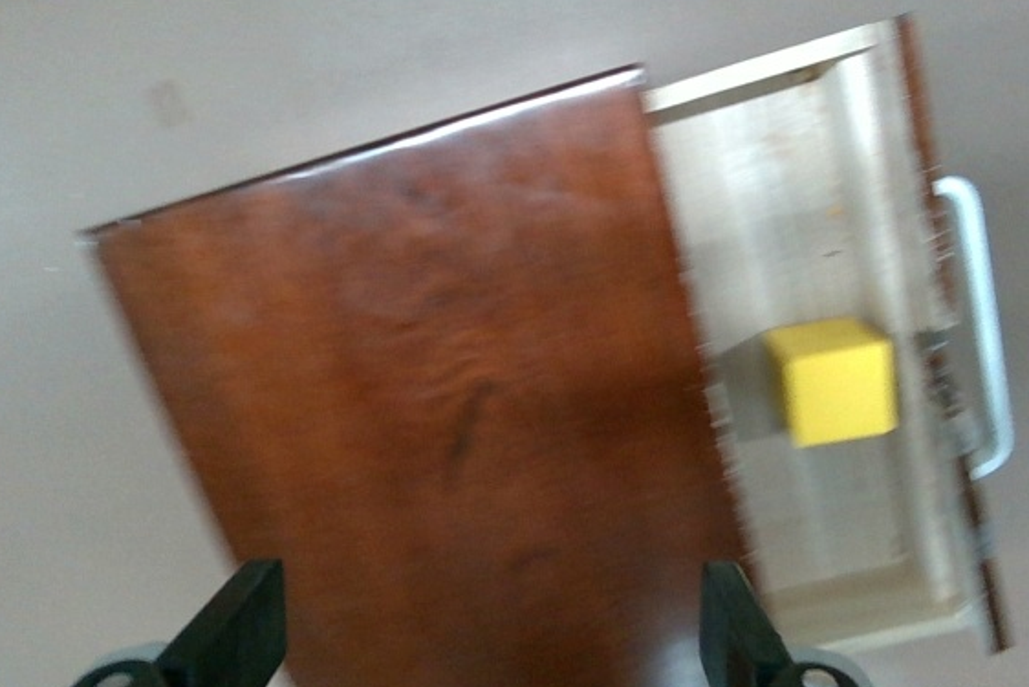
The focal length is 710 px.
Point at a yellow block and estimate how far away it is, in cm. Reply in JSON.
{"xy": [835, 365], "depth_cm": 35.3}
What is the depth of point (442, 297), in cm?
31.3
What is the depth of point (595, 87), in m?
0.285
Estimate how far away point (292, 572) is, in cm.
35.9
